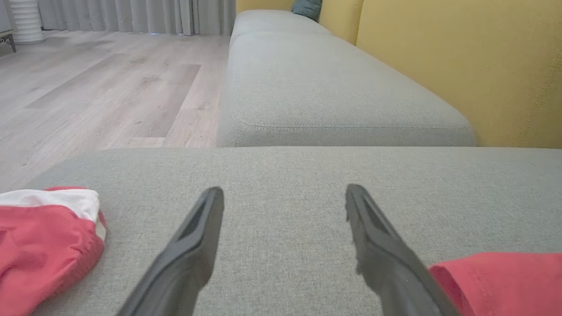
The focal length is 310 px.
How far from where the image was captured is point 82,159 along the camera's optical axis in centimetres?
41.0

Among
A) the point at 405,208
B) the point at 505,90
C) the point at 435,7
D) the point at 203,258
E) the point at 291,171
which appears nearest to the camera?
the point at 203,258

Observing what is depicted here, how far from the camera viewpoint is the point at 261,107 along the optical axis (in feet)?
2.115

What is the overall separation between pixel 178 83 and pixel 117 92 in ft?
1.144

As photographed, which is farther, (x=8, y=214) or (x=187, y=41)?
(x=187, y=41)

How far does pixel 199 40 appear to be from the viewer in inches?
125.36

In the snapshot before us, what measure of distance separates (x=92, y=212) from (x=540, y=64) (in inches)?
30.05

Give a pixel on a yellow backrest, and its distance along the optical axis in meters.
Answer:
(510, 41), 0.637 meters

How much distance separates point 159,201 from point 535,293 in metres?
0.309

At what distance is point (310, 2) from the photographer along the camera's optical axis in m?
2.267

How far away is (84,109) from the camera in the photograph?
1475 mm

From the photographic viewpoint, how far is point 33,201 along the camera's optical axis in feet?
0.836

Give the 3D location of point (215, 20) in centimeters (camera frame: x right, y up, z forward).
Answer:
(-72.6, 153.0, 347.8)

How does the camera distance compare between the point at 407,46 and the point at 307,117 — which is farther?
the point at 407,46

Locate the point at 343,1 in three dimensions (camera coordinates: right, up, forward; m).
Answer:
(0.348, 0.878, 1.750)

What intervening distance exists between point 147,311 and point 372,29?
58.79 inches

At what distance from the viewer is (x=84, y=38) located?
299.6cm

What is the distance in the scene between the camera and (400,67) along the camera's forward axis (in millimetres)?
1099
